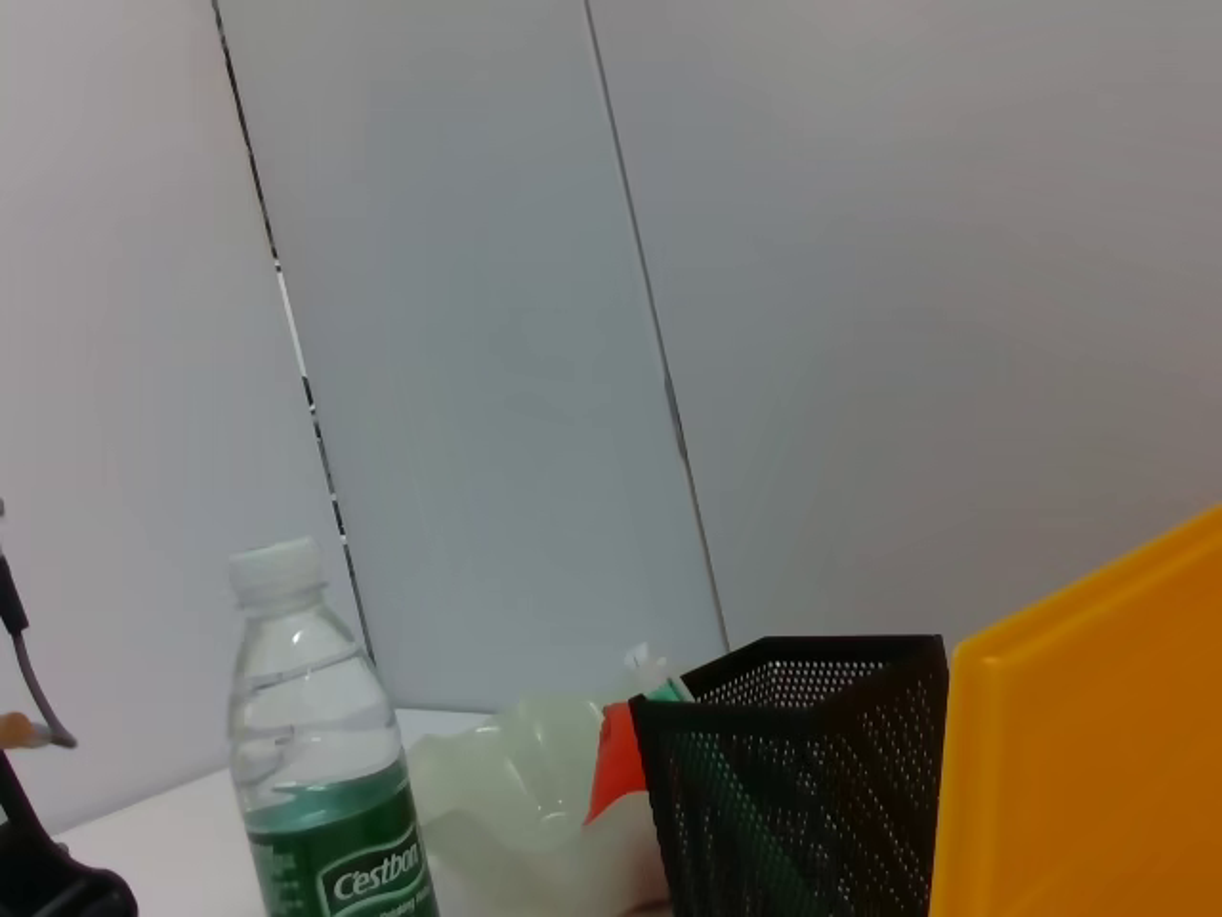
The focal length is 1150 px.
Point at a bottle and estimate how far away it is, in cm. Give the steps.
Position in the image: (316, 746)
Opposite edges: (232, 756), (396, 721)
Size in pixels = sqrt((396 - 232)^2 + (756 - 721)^2) = 168 px
Physical size ≈ 5.7 cm
Depth = focal length * physical size / size in pixels = 1150 * 5.7 / 168 = 39.0 cm
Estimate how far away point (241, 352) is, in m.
0.92
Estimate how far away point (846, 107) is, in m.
0.55
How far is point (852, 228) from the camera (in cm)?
56.0
